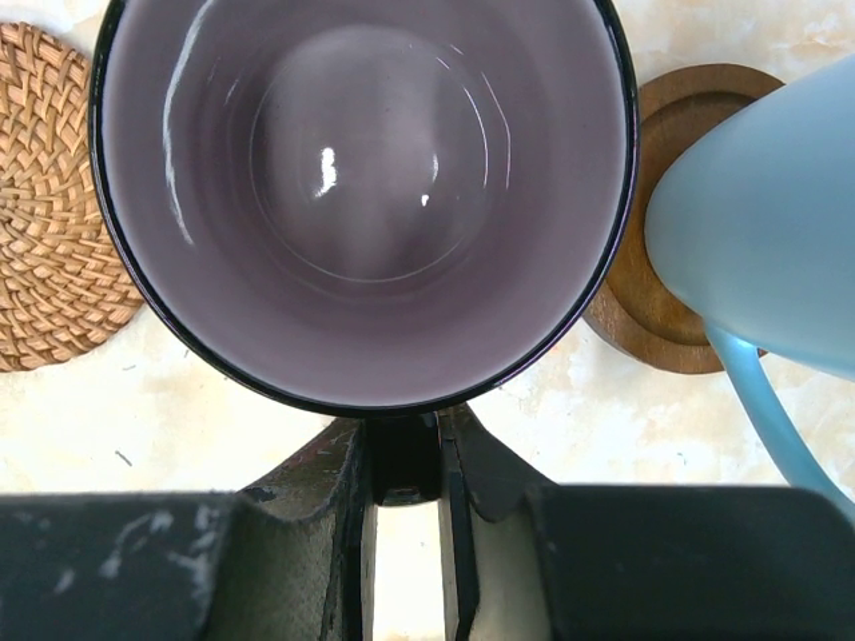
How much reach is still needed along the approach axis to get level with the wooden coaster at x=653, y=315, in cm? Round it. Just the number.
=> 5
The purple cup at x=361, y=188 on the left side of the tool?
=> yes
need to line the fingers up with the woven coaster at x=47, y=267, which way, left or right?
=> left
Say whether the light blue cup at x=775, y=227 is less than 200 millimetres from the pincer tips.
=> yes
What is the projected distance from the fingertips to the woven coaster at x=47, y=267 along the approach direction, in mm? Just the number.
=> 42
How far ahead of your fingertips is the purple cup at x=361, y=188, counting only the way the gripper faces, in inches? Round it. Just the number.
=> 1
